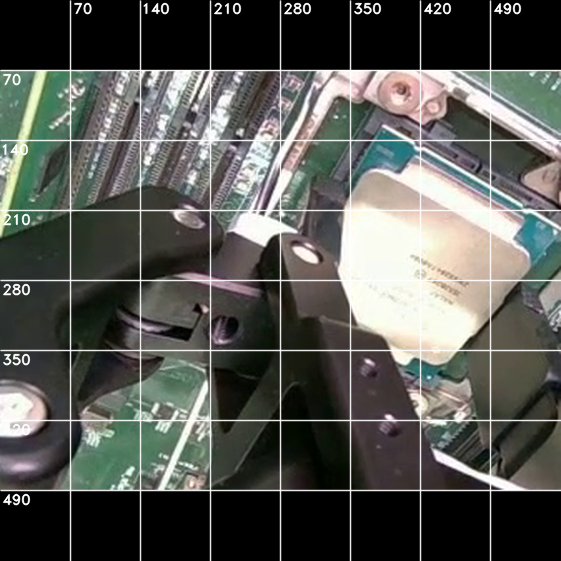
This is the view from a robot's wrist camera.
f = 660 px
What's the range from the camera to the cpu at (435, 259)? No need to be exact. 0.14 meters or so.
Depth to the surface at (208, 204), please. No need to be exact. 0.15 meters or so.
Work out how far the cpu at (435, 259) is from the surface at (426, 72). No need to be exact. 0.04 meters or so.
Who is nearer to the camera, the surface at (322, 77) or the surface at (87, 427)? That would be the surface at (322, 77).
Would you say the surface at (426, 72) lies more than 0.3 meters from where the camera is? no
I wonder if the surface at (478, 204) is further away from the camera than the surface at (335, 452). yes
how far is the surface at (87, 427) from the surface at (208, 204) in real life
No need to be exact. Estimated: 0.09 meters.
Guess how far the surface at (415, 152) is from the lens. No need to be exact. It's roughly 0.13 meters from the lens.
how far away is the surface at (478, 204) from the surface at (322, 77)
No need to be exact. 0.04 meters or so.
